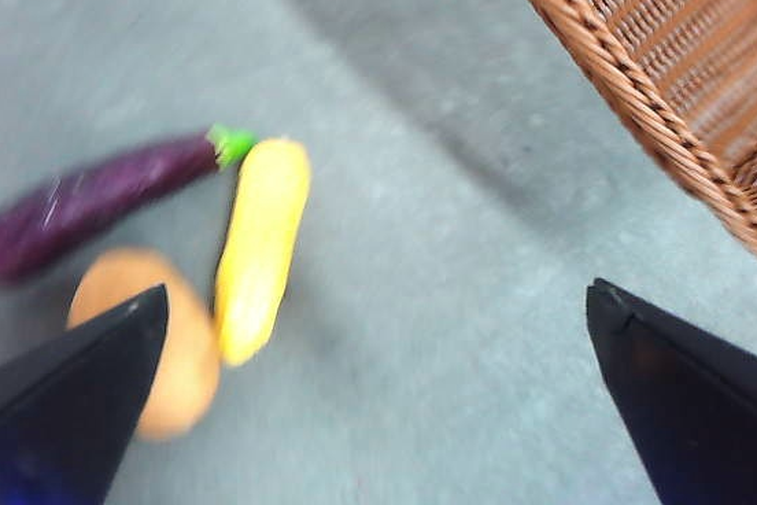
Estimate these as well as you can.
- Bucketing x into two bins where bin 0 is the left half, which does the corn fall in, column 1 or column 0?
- column 0
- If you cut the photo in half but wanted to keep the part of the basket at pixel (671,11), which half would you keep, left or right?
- right
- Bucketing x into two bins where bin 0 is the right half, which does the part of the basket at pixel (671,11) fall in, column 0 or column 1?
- column 0
